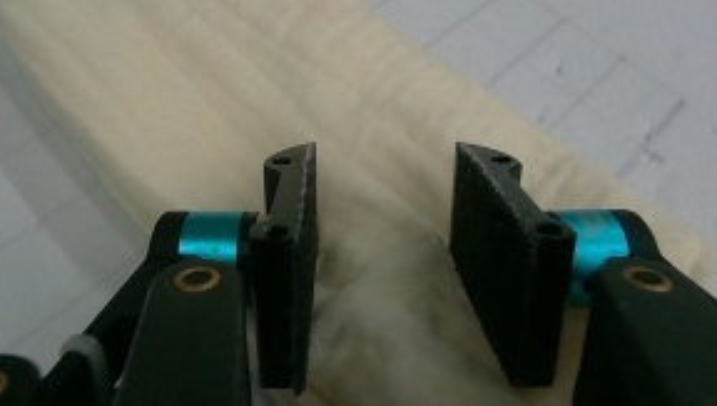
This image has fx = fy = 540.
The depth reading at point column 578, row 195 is 4.4 inches.
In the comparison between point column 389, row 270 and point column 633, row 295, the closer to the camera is point column 633, row 295.
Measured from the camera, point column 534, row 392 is 3.3 inches away.
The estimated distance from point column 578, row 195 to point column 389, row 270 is 1.7 inches.
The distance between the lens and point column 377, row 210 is 3.9 inches.
